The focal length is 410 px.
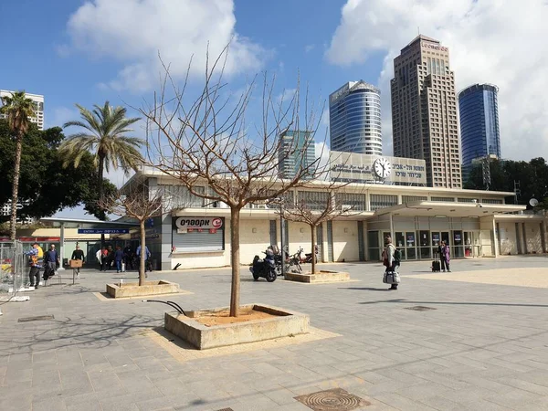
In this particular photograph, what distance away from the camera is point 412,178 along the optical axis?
121ft

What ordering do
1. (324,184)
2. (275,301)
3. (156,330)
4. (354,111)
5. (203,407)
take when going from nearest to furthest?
(203,407) < (156,330) < (275,301) < (354,111) < (324,184)

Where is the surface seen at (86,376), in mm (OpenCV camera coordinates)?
(-2366, 2159, 5137)

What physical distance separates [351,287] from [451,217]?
24335mm

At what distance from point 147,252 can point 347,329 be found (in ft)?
52.8

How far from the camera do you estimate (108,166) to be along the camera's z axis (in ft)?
104

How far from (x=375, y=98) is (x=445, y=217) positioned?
16.6 meters

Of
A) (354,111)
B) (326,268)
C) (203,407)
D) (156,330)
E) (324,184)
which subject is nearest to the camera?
(203,407)

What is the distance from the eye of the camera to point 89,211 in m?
36.2

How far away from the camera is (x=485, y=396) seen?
164 inches

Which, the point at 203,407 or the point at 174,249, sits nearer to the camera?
the point at 203,407

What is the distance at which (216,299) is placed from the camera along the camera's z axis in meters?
12.2

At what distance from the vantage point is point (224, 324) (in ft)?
22.0

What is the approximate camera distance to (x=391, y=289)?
45.2 feet

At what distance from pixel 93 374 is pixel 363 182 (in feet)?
99.8

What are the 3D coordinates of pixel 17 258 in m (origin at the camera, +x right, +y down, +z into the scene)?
(-8.94, 1.83, 14.23)

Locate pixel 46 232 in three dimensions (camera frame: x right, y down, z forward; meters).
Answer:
(-27.02, 3.19, 48.31)

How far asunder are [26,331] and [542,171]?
5657cm

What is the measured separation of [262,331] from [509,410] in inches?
151

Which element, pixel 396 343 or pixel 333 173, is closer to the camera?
pixel 396 343

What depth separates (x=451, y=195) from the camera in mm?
38656

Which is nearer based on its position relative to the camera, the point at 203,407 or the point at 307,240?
the point at 203,407

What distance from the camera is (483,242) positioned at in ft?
123
